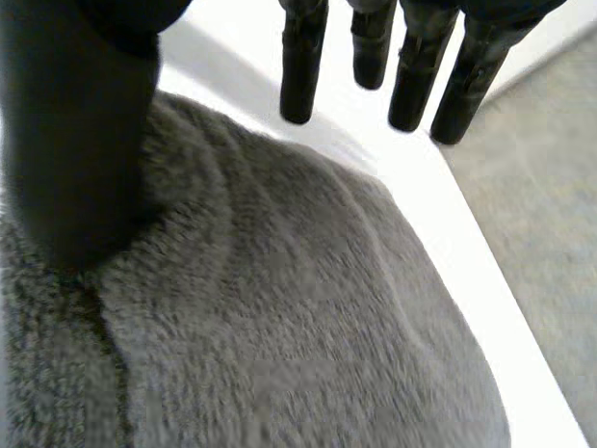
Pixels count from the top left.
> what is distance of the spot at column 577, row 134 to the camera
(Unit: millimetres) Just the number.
587
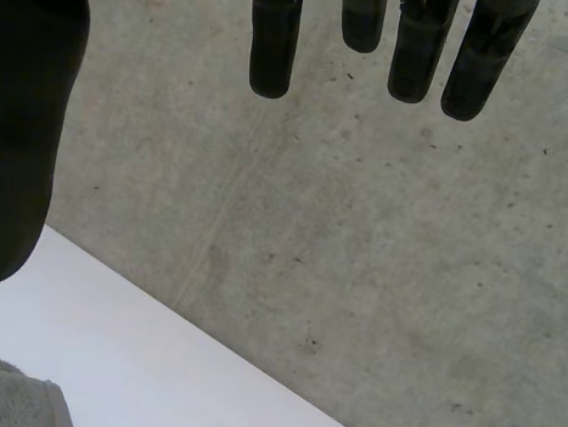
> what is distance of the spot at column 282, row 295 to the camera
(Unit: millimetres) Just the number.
687
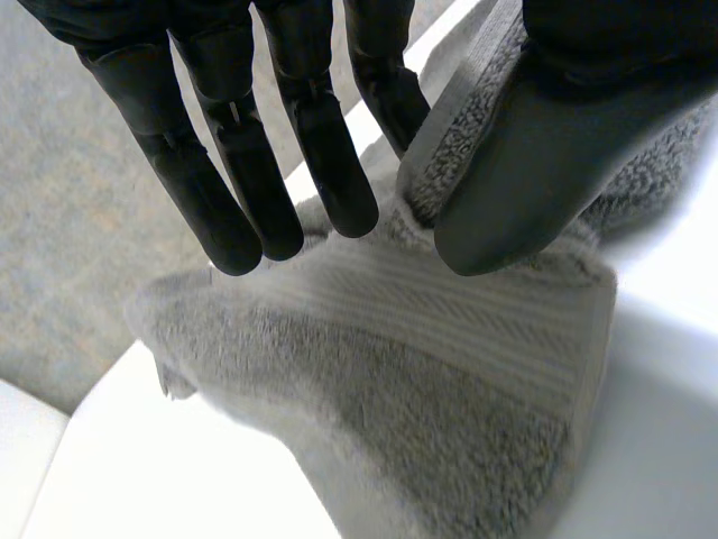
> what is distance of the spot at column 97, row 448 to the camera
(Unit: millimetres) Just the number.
462
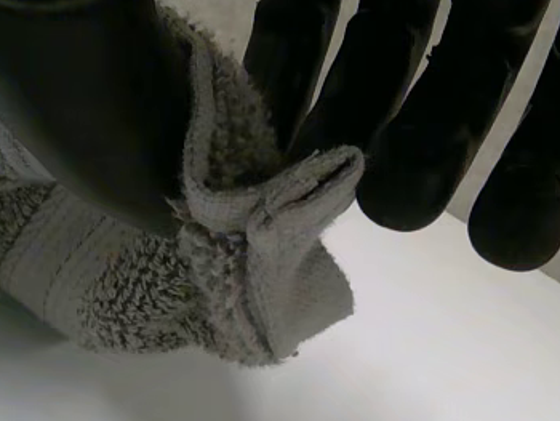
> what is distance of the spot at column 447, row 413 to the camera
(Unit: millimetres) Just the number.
294
